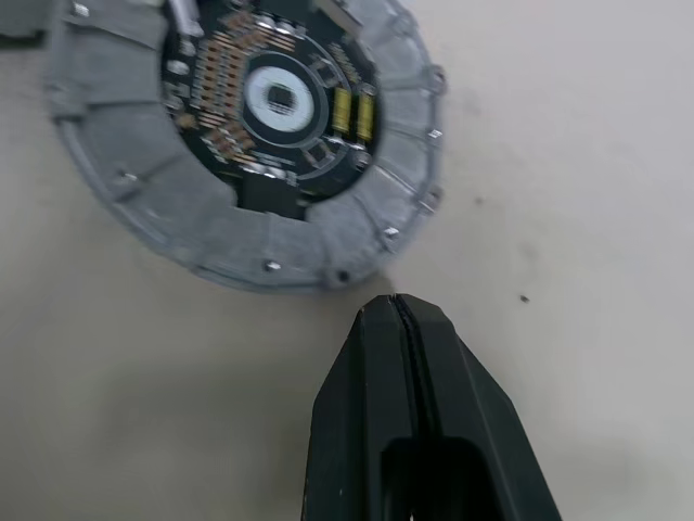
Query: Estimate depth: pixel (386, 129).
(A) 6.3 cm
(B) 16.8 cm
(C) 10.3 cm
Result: (C)
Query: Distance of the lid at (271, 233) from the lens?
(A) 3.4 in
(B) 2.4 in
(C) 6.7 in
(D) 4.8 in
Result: (A)
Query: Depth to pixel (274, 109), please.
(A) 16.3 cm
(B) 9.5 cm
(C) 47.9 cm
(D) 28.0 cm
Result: (B)
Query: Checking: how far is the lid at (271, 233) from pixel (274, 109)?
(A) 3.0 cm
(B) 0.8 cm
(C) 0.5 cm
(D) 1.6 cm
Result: (A)
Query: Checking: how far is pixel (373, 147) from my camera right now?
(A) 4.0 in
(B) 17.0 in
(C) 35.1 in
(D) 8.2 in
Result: (A)
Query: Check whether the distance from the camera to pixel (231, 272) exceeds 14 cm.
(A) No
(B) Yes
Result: (A)
